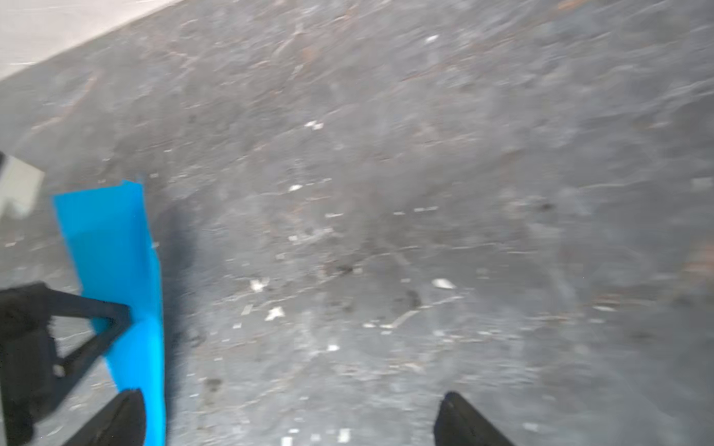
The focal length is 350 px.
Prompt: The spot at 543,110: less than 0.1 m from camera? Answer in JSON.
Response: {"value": false}

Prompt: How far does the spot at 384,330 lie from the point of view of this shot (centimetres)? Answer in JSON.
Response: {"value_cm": 22.2}

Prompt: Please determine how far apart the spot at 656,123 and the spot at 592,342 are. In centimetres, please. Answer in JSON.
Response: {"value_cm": 12.2}

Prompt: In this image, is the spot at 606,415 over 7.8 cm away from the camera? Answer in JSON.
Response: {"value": true}

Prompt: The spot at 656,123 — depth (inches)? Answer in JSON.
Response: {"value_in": 9.0}

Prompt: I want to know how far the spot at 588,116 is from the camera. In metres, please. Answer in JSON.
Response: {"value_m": 0.237}

